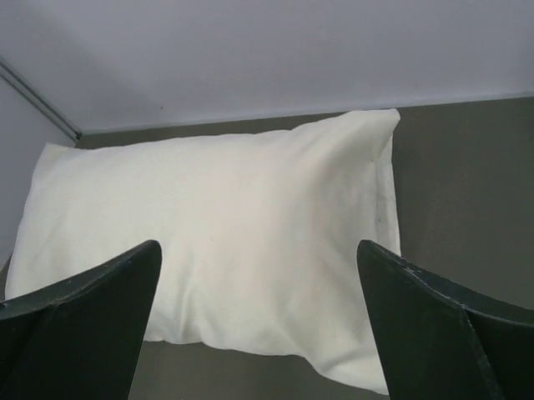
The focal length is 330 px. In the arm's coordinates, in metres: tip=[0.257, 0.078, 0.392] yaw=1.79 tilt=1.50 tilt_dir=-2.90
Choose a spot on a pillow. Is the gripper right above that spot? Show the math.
Pillow: pixel (260, 217)
Spot straight below the gripper: (328, 355)
Offset right in the image ≈ -0.059 m
Offset up in the image ≈ 0.152 m
Image right, in the arm's axes = (cos(yaw), sin(yaw)) = (cos(1.79), sin(1.79)) = (-0.217, 0.976)
Image up, in the arm's axes = (-sin(yaw), cos(yaw)) = (-0.976, -0.217)
Move = offset right * image right + offset up * image up = -0.059 * (-0.217, 0.976) + 0.152 * (-0.976, -0.217) = (-0.136, -0.091) m
New position = tip + move = (0.257, 0.078) + (-0.136, -0.091) = (0.121, -0.013) m
Distance to move = sqrt((-0.136)^2 + (-0.091)^2) = 0.164 m
Lined up (within 0.02 m)? 0.164 >= 0.02, so no
